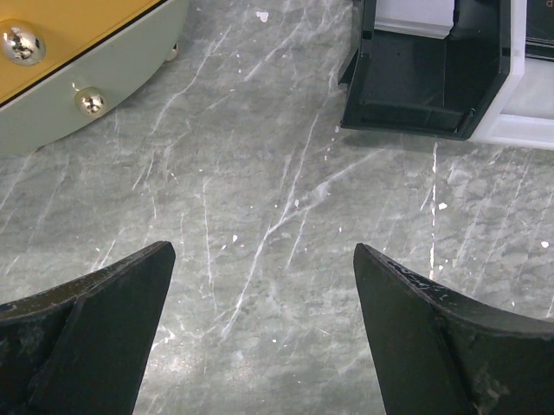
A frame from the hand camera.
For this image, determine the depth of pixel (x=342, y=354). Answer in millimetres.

I'd say 317 mm.

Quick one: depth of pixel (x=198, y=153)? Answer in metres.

Around 0.323 m.

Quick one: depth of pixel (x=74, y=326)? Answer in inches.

3.4 in, roughly.

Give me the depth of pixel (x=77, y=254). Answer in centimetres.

I'd estimate 31.0 cm.

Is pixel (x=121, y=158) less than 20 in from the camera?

Yes.

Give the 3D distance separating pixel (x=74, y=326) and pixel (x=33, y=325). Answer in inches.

Just about 0.6 in.

